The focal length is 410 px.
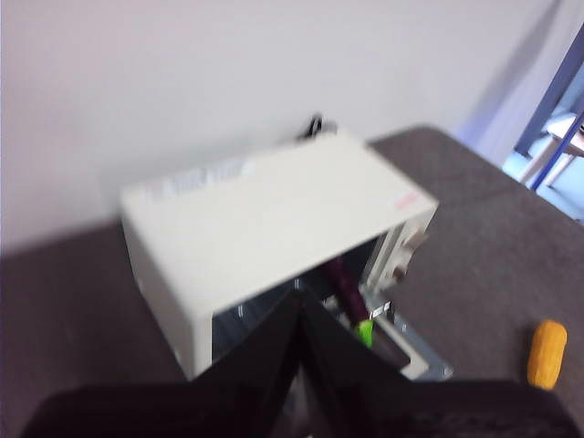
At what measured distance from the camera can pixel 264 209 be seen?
503 millimetres

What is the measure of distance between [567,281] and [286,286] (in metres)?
0.542

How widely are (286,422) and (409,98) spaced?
80.8 centimetres

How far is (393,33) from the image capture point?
850 mm

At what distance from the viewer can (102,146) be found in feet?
2.081

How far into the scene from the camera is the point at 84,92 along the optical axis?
0.566 metres

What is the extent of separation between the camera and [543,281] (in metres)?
0.769

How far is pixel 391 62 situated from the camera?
0.904 meters

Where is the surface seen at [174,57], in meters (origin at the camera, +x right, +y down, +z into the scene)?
(-0.182, -0.237, 0.609)

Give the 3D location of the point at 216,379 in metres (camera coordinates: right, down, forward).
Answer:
(-0.016, 0.031, 0.080)

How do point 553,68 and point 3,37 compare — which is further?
point 553,68

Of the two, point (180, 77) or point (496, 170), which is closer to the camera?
point (180, 77)

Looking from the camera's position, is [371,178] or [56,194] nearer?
[371,178]

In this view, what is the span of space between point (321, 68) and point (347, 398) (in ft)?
2.621

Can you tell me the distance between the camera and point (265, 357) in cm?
8.8

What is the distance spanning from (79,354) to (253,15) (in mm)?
549

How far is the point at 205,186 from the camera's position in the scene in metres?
0.519
